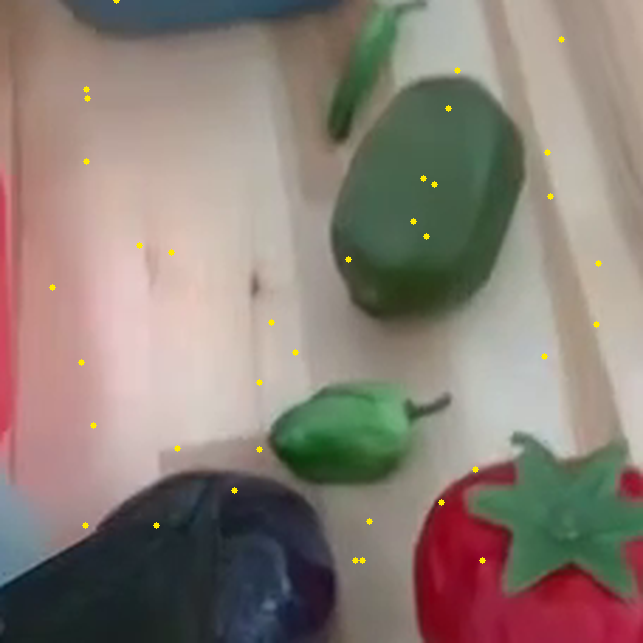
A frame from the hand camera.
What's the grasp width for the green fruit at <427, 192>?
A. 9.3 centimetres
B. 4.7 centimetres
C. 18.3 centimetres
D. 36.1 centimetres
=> B. 4.7 centimetres
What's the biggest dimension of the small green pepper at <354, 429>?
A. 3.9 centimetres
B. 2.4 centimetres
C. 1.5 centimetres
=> A. 3.9 centimetres
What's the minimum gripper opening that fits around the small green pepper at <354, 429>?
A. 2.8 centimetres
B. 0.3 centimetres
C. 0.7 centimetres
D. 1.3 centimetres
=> A. 2.8 centimetres
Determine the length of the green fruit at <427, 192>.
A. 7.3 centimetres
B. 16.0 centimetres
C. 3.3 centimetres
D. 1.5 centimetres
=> A. 7.3 centimetres
